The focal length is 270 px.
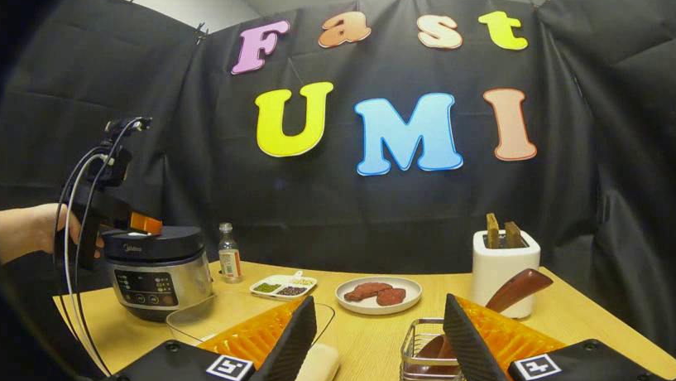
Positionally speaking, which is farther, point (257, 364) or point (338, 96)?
point (338, 96)

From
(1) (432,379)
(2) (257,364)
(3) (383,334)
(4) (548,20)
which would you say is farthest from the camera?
(4) (548,20)

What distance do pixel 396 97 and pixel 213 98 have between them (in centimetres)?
82.4

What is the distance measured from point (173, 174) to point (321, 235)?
0.75m

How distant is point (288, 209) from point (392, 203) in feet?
1.24

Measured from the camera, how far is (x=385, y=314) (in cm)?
49.5

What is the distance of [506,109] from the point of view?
78.2 cm

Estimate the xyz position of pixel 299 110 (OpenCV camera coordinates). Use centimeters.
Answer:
(-15.3, -34.3, 96.4)

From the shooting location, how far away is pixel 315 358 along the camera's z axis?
302mm

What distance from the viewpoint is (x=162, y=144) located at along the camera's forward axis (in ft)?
3.29

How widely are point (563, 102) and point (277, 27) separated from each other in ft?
4.38

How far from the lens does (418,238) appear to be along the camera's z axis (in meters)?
0.84

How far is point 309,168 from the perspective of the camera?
94.4cm

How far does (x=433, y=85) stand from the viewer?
863mm

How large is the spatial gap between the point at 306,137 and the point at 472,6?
1108 millimetres

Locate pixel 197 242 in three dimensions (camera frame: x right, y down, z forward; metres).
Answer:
(-0.322, 0.129, 0.527)

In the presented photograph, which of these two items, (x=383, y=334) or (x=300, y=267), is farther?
(x=300, y=267)

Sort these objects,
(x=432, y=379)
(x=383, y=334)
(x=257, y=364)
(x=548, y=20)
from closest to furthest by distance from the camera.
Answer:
(x=257, y=364) < (x=432, y=379) < (x=383, y=334) < (x=548, y=20)

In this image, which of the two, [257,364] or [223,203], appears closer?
[257,364]

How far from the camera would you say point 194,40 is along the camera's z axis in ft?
3.83

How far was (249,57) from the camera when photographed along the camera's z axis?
1.06 meters

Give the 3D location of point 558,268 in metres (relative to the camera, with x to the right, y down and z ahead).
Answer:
(0.779, 0.330, 0.665)

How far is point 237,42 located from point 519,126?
136.2 cm
